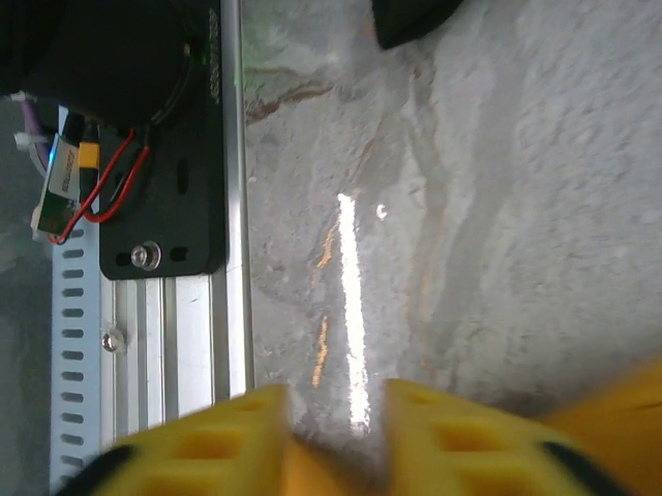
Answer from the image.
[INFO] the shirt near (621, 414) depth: 11.5 cm
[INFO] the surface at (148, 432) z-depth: 6.9 cm
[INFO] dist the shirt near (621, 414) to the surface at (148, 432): 12.5 cm
